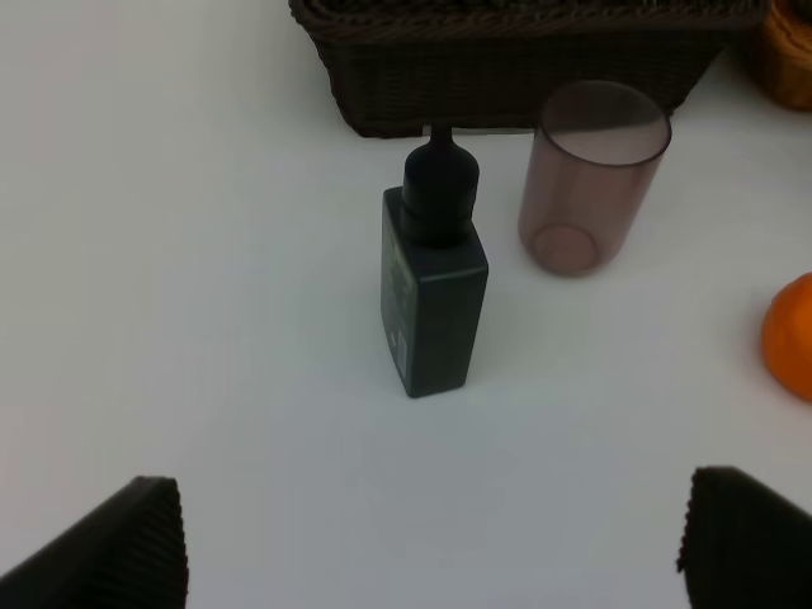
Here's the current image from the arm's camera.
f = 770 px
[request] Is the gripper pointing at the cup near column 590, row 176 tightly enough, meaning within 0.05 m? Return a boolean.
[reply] false
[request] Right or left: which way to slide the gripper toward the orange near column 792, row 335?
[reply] right
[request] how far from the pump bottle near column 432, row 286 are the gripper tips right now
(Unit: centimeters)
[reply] approximately 21.5 cm
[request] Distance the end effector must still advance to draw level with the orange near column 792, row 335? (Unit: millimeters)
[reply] approximately 260 mm
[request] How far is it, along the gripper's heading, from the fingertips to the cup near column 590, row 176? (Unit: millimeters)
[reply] approximately 282 mm
